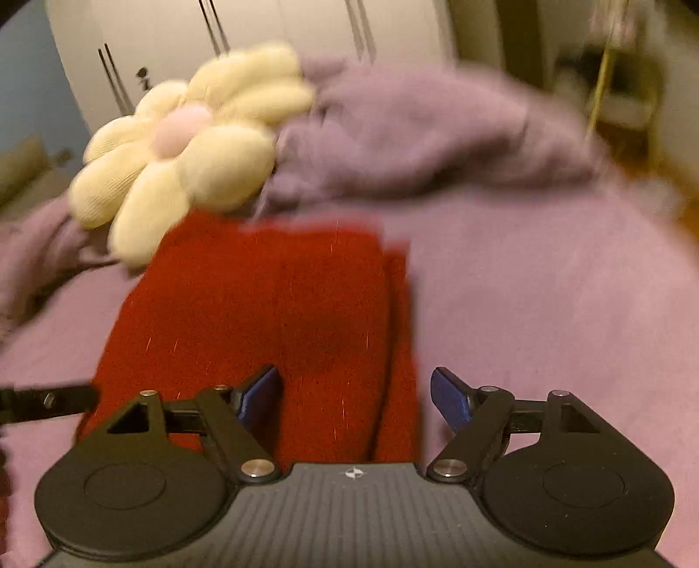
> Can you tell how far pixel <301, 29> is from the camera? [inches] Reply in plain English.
Around 51.6 in.
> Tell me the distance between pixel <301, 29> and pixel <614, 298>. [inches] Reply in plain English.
About 75.1 in apart.
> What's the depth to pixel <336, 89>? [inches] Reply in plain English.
Around 15.5 in.
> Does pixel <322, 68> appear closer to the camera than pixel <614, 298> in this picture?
No.
